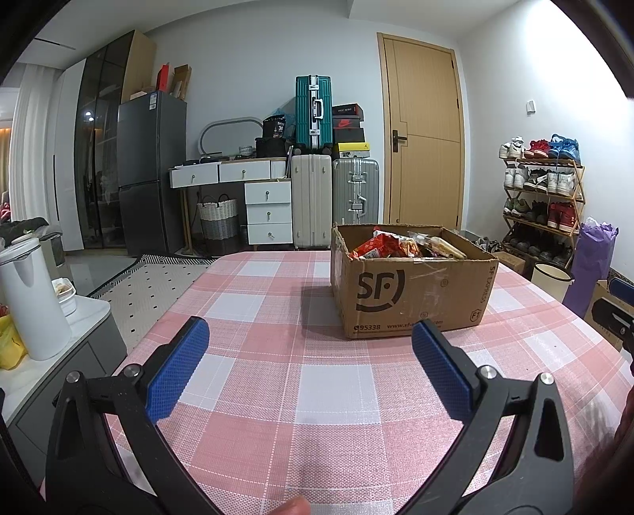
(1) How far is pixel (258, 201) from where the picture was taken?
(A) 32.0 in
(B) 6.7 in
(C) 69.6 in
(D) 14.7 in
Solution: (C)
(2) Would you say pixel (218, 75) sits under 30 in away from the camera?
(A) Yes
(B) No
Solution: (B)
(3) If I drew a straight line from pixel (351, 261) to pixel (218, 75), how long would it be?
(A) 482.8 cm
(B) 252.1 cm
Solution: (B)
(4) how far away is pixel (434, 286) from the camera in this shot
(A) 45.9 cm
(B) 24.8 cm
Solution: (B)
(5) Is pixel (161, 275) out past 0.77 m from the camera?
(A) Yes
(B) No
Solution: (A)
